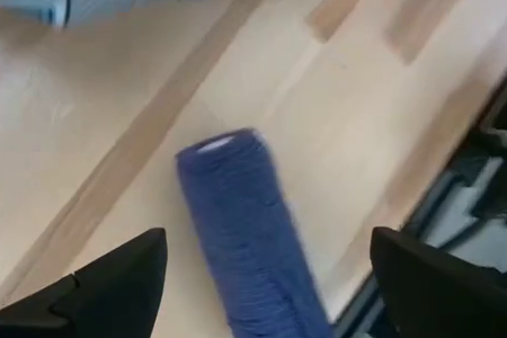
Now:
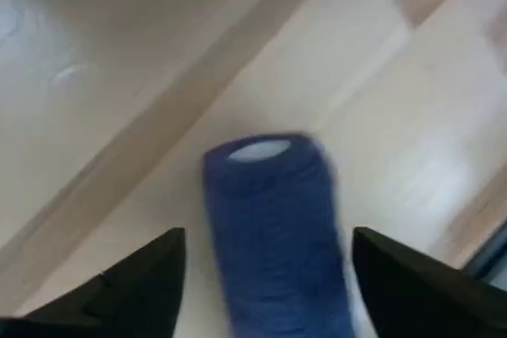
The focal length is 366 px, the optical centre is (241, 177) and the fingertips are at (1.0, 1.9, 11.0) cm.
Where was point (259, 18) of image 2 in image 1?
[204, 50]
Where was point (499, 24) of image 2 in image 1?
[394, 28]
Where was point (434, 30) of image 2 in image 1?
[341, 41]
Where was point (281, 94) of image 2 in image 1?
[229, 103]
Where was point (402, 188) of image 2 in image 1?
[338, 166]
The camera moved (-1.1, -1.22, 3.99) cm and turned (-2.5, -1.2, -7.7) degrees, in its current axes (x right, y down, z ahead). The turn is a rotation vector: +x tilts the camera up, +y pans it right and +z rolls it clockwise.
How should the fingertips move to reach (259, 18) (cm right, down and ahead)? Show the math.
In image 1: (204, 50)
Lens distortion: small
With the camera's turn undone = (204, 50) rotated by (2.5, 1.2, 7.7) degrees = (230, 29)
Shift in x = 230 - 259 = -29 px
Pixels from centre = 230 - 241 = -11 px
Depth = (focal length * move right - pixels from centre * move ahead) / shift = (366 * (-1.1) - (-11) * 3.99) / (-29) = (-402.6 - (-43.89)) / (-29) = -358.71 / (-29) = 12.4 cm
Right of the camera = (x - centre x) * depth / focal length = (259 - 241) * 12.4 / 366 = 0.6 cm
Down from the camera = (y - centre y) * depth / focal length = (18 - 177) * 12.4 / 366 = -5.4 cm
From the fingertips = (right, down, depth) - fingertips = (0.6, -5.4, 12.4) - (1.0, 1.9, 11.0) = (-0.4, -7.3, 1.4) cm
Between the fingers? no
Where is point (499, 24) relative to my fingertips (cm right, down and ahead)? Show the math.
In image 1: (394, 28)
Lens distortion: small
With the camera's turn undone = (394, 28) rotated by (2.5, 1.2, 7.7) degrees = (426, 31)
Shift in x = 426 - 499 = -73 px
Pixels from centre = 426 - 241 = 185 px
Depth = (focal length * move right - pixels from centre * move ahead) / shift = (366 * (-1.1) - 185 * 3.99) / (-73) = (-402.6 - 738.15) / (-73) = -1140.75 / (-73) = 15.6 cm
Right of the camera: about 11.2 cm
Down from the camera: about -6.7 cm
From the fingertips = (right, down, depth) - fingertips = (11.2, -6.7, 15.6) - (1.0, 1.9, 11.0) = (10.2, -8.6, 4.6) cm
Between the fingers? no
